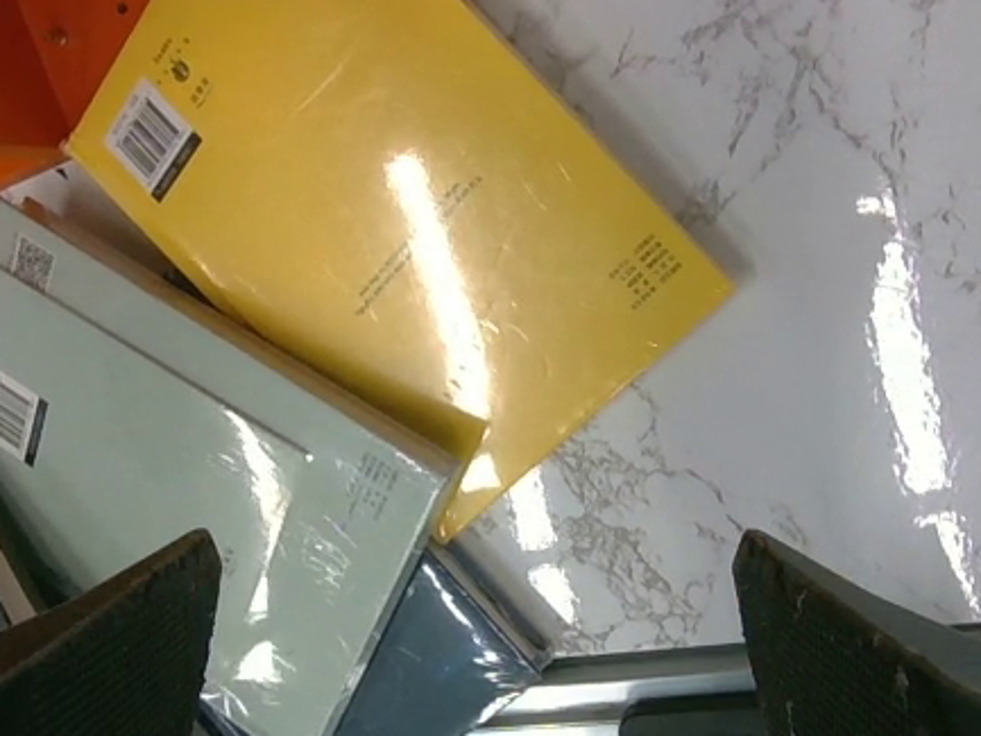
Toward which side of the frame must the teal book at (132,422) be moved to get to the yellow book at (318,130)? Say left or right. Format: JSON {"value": "right"}
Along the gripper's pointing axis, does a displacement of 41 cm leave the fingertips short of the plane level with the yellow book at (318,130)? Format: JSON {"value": false}
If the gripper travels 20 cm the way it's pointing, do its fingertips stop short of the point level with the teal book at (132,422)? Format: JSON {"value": false}
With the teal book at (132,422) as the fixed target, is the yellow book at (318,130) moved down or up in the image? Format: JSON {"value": "down"}
